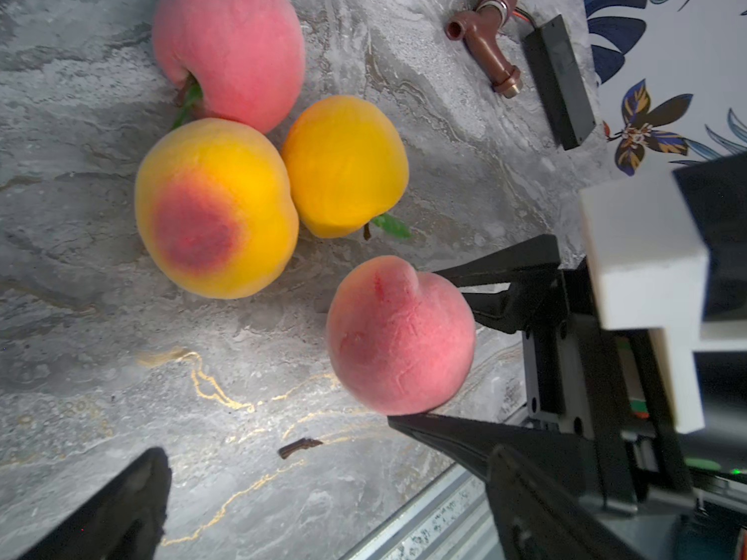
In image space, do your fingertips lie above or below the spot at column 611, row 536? The fingertips appear above the spot at column 611, row 536 in the photo.
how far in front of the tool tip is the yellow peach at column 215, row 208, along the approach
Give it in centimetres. Roughly 7.3 cm ahead of the tips.
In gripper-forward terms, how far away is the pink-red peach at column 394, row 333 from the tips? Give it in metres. About 0.061 m, forward only.
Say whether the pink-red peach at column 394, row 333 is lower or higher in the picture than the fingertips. In the picture, the pink-red peach at column 394, row 333 appears higher than the fingertips.
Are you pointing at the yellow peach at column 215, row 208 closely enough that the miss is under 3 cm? No.
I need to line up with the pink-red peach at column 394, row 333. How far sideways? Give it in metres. 0.029 m to the right.
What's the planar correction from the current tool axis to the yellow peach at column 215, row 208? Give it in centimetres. Move the gripper 4.7 cm to the left and 5.0 cm up.
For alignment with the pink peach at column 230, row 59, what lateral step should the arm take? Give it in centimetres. 4.6 cm to the left.
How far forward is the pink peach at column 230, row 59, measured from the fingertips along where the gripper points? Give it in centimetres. Close to 11.7 cm.
